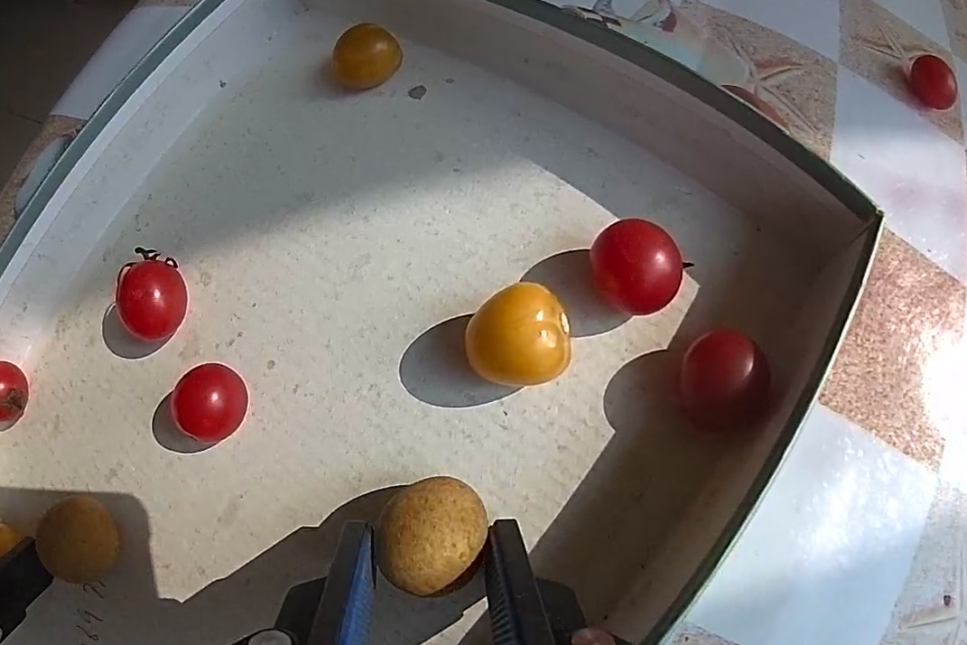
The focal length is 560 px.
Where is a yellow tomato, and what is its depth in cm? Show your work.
Location: (518, 334)
Opposite edges: (465, 333), (569, 333)
Apparent size = 569 - 465 = 104 px
True size ≈ 2.3 cm
Depth = focal length * true size / apparent size = 560 * 2.3 / 104 = 12.4 cm
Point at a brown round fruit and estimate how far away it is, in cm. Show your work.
Location: (432, 526)
Opposite edges: (398, 587), (461, 481)
Apparent size = sqrt((461 - 398)^2 + (587 - 481)^2) = 123 px
True size ≈ 2.6 cm
Depth = focal length * true size / apparent size = 560 * 2.6 / 123 = 11.8 cm
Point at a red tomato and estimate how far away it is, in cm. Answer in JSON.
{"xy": [638, 265], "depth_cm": 11.5}
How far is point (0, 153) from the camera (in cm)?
105.5
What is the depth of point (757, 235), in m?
0.13
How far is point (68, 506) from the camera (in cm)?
13.2
